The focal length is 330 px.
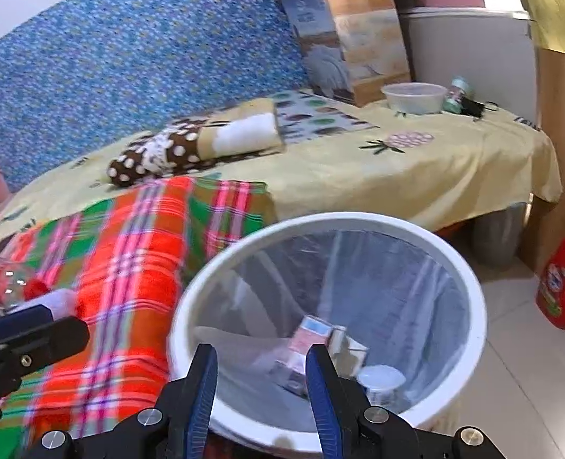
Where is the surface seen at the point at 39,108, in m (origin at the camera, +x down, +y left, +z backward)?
(-0.627, 1.116, -1.154)

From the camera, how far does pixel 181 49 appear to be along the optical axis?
1.24 metres

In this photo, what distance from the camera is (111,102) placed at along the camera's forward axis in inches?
49.75

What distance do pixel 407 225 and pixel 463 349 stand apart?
0.14 m

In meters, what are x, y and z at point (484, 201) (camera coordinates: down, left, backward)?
(-0.080, -0.476, -0.665)

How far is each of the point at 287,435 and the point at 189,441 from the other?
0.344ft

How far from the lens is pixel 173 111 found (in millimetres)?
1368

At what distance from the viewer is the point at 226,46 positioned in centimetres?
128.8

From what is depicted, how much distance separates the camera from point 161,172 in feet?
2.63

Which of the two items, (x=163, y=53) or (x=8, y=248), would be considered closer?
(x=8, y=248)

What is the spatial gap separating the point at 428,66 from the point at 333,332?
3.891 ft

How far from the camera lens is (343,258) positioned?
34.2cm

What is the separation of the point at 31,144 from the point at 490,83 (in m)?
1.91

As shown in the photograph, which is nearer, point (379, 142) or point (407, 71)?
point (379, 142)

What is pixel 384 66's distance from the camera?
1095 millimetres

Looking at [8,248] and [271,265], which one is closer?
[271,265]

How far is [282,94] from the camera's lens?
139.2cm

